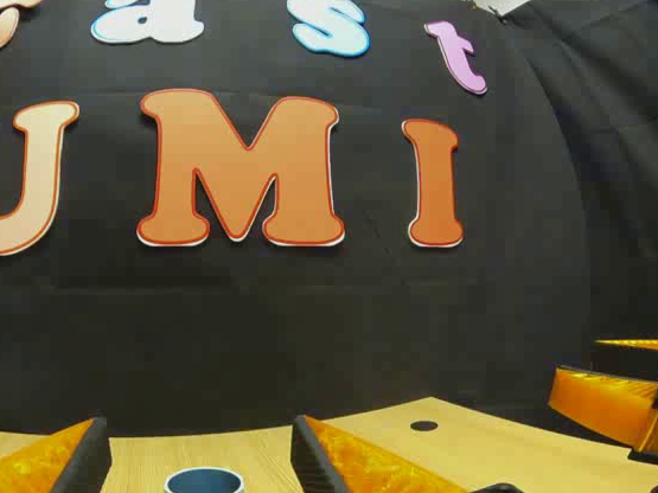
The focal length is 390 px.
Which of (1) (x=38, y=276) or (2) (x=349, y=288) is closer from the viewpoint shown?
(1) (x=38, y=276)

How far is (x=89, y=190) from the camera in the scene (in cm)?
55.9

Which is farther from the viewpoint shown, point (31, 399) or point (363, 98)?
point (363, 98)

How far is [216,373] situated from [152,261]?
262 mm

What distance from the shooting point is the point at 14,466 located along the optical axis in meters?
0.06

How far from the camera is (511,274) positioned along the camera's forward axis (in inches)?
35.48

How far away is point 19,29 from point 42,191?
0.50m

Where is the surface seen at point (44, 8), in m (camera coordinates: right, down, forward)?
(-0.580, -0.678, 0.526)

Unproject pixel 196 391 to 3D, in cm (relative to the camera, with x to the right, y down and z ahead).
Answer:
(-22.8, 30.4, 60.8)

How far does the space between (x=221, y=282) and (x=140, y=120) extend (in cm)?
38.2

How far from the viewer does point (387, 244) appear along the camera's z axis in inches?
30.32

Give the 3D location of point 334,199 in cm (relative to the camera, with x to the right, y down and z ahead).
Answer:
(1.4, -10.3, 73.5)

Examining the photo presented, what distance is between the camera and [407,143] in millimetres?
811

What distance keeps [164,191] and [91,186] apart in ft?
0.44

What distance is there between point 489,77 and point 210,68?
806mm

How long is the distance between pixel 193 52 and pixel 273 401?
0.82m

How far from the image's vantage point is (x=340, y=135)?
754mm

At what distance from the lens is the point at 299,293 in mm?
693

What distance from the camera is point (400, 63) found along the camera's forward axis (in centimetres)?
84.2

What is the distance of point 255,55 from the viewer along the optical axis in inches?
27.85
